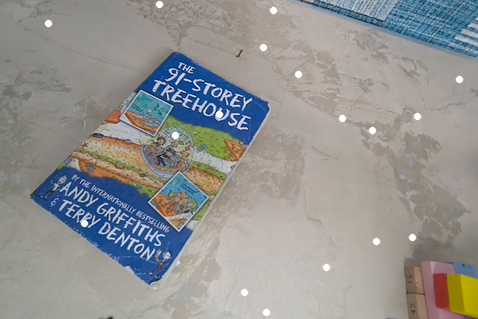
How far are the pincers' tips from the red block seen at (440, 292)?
272 mm
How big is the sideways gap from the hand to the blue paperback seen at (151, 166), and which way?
88 mm to the left
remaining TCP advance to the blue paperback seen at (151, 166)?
168 mm
